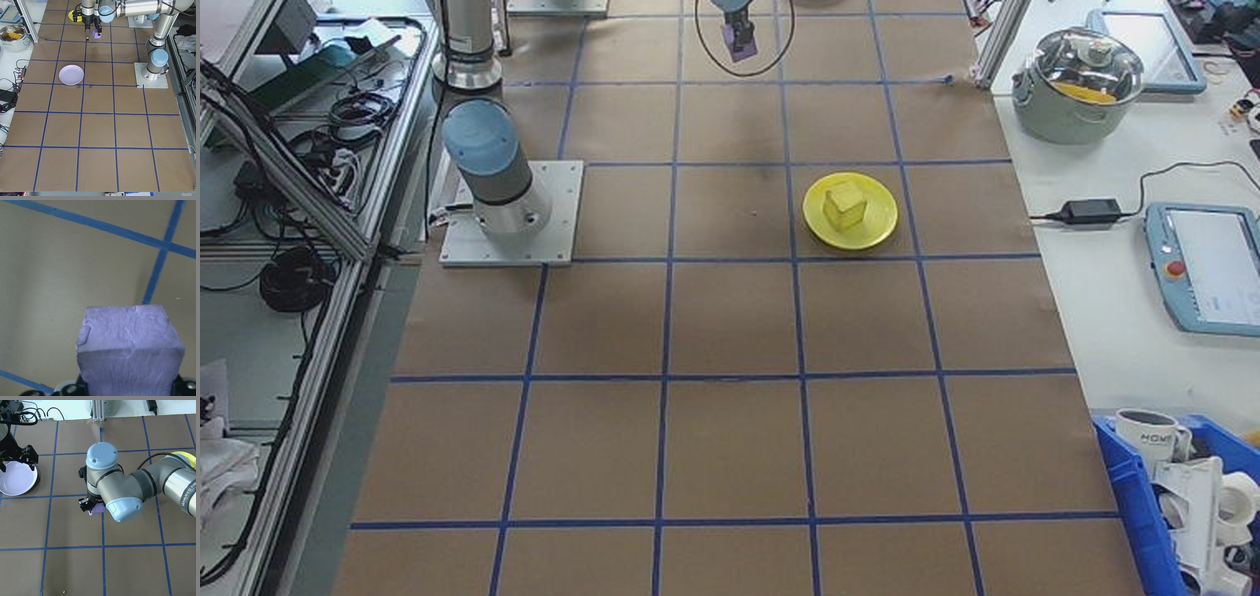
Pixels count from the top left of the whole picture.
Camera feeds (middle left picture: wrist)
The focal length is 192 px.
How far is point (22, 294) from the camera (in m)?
0.255
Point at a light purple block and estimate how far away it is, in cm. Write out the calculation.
Pixel: (129, 351)
Endpoints: (76, 350), (184, 350)
Apparent span = 184 - 76 = 108 px
Real span ~ 6.7 cm
Distance from the camera = focal length * real span / apparent span = 192 * 6.7 / 108 = 11.9 cm
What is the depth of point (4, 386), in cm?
28.3
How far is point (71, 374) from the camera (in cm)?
26.7
